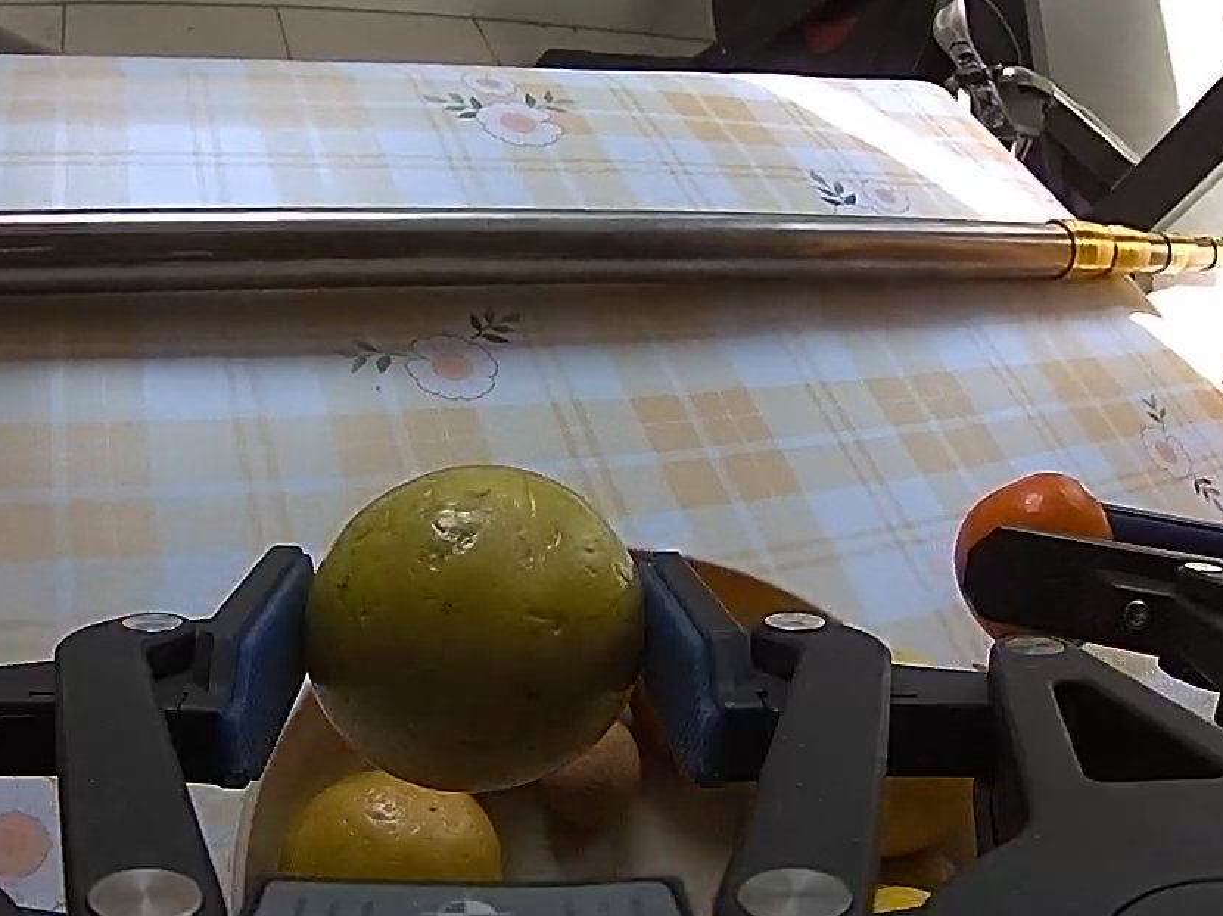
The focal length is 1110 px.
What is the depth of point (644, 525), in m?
0.330
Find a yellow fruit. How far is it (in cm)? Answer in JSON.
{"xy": [370, 822], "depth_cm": 19.9}
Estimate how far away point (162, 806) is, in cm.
7.0
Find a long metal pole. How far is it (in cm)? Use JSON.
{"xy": [149, 251], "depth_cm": 33.8}
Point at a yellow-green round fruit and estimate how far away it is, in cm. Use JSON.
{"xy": [476, 616], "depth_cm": 11.8}
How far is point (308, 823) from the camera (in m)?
0.200
